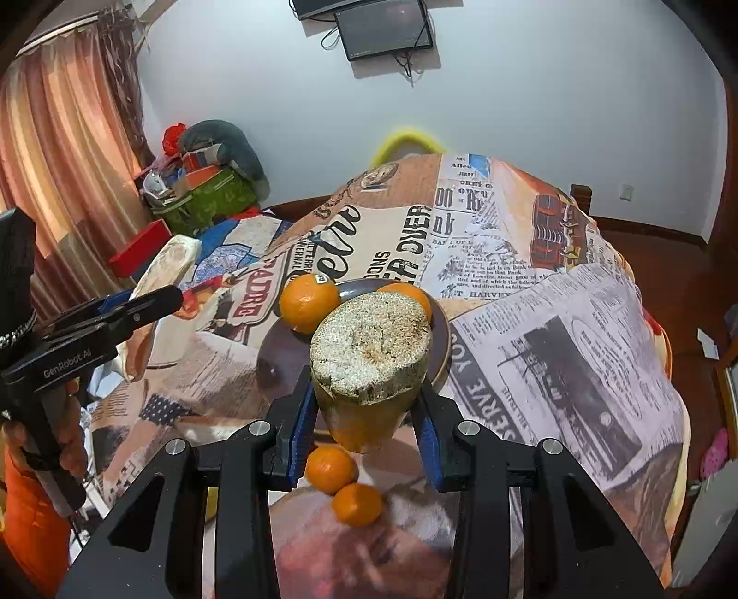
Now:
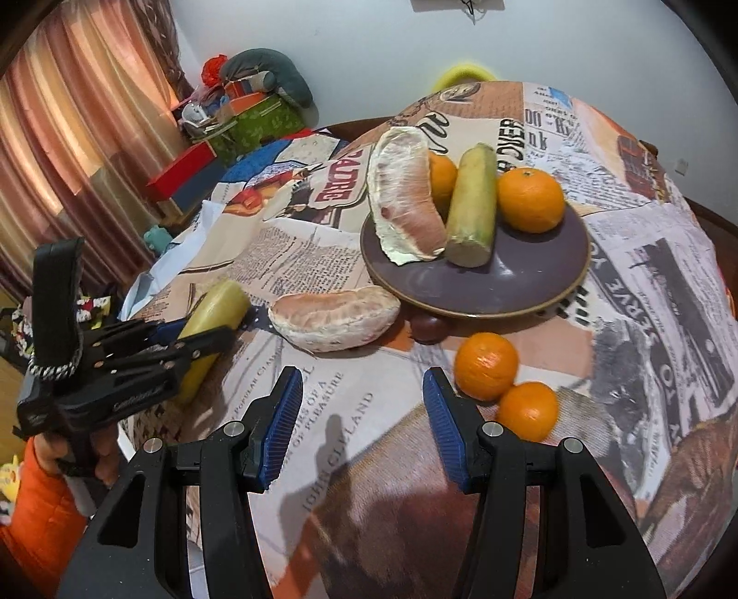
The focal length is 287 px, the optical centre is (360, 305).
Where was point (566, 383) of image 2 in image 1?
[403, 481]
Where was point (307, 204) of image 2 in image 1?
[226, 319]
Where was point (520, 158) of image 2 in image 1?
[418, 251]
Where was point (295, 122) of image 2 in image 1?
[247, 195]
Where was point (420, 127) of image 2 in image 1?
[331, 227]
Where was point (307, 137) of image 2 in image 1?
[252, 218]
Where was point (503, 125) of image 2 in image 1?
[410, 213]
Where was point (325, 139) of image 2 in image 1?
[268, 220]
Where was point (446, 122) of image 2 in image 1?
[358, 217]
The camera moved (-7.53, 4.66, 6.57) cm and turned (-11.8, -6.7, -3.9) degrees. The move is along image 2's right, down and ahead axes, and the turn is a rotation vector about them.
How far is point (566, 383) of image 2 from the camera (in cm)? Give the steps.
Same point in image 1: (403, 481)
Lens distortion: too large to triangulate
Depth ~ 13.1 cm
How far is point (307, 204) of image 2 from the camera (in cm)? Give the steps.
Same point in image 1: (226, 319)
Lens distortion: too large to triangulate
Depth ~ 30.2 cm
